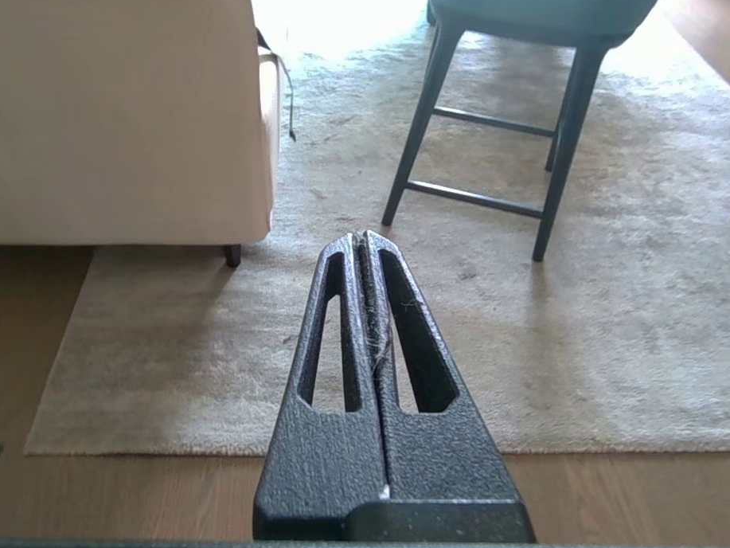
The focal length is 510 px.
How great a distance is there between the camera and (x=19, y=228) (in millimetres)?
959

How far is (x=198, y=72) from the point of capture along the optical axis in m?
0.752

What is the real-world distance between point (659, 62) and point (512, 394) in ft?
5.119

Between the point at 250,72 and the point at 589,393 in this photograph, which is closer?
the point at 250,72

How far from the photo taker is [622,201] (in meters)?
1.440

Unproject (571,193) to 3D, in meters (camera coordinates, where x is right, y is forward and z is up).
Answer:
(0.554, 1.442, 0.217)

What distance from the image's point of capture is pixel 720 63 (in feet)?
6.557

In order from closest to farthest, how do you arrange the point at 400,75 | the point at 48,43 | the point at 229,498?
the point at 48,43, the point at 229,498, the point at 400,75

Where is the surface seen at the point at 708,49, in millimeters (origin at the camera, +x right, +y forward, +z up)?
(1295, 2059, 851)

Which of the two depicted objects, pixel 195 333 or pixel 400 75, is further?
pixel 400 75

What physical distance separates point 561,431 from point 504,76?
4.203 feet

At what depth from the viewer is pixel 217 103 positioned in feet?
2.608

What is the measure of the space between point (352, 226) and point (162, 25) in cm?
68.7

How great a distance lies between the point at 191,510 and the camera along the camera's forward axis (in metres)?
0.852

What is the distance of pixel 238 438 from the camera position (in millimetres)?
929

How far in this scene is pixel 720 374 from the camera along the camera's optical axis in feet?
3.697

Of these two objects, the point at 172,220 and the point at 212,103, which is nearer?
the point at 212,103

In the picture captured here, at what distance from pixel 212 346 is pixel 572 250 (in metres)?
0.889

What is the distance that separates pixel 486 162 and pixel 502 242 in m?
0.315

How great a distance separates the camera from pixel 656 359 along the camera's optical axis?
3.712 ft

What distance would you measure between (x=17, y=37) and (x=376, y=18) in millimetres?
1615

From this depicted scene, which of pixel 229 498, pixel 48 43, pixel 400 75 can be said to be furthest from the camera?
pixel 400 75

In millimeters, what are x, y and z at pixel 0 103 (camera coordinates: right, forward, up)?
(-577, 754, 269)
